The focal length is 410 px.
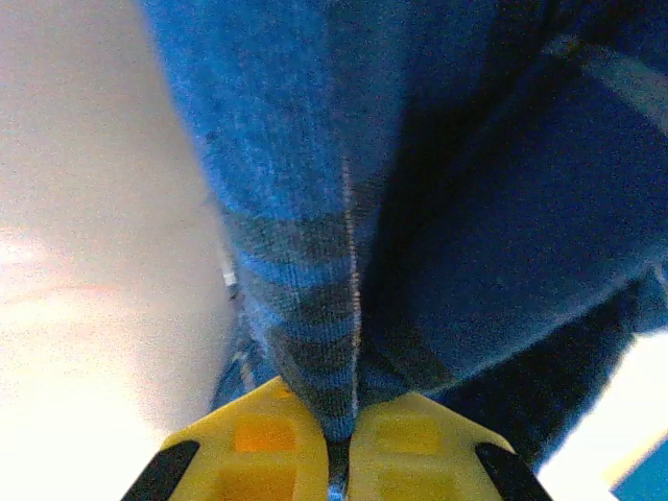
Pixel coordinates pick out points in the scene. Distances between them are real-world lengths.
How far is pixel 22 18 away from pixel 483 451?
0.11m

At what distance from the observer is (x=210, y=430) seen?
6.6 cm

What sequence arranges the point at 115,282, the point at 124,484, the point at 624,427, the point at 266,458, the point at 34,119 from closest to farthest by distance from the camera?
the point at 266,458 < the point at 34,119 < the point at 115,282 < the point at 124,484 < the point at 624,427

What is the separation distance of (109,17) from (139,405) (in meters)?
0.13

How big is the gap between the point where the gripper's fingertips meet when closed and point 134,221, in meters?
0.07

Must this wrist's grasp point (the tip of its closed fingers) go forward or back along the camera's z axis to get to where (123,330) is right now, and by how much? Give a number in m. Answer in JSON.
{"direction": "forward", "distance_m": 0.036}

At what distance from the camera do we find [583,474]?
1.539ft

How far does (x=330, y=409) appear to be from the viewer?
7.5cm

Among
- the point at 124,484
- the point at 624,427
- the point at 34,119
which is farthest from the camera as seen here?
the point at 624,427

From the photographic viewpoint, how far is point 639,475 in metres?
0.43

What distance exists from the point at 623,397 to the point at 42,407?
53.0 centimetres

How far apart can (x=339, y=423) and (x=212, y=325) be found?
0.298ft

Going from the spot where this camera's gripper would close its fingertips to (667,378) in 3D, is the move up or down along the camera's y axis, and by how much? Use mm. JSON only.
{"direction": "down", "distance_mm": 98}

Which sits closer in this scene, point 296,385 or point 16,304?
point 296,385

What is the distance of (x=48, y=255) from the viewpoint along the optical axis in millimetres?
105

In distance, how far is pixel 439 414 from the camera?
0.07 metres

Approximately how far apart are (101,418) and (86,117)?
4.28 inches

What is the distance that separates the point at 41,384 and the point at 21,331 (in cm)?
2.3

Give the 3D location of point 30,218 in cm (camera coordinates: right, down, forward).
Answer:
(-7.2, -0.8, 9.8)

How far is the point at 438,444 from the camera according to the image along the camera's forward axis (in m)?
0.07

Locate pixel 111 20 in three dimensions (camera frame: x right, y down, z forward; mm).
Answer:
(-46, -48, 85)

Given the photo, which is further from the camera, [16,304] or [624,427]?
[624,427]

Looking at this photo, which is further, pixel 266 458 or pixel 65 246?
pixel 65 246

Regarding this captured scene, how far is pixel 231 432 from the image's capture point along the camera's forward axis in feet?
0.22

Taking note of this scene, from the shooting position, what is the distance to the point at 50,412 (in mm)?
133

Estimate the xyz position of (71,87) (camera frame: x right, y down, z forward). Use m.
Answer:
(-0.056, -0.035, 0.088)

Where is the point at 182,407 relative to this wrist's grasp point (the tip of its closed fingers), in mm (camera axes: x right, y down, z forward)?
(-63, 31, 74)
